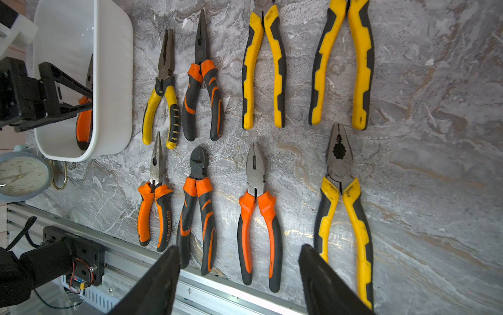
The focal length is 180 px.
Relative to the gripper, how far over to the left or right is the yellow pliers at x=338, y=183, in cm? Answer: 10 cm right
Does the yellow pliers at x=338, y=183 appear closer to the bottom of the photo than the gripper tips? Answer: no
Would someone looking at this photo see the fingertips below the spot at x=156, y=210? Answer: yes
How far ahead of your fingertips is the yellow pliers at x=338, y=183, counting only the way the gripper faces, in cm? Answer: 9 cm
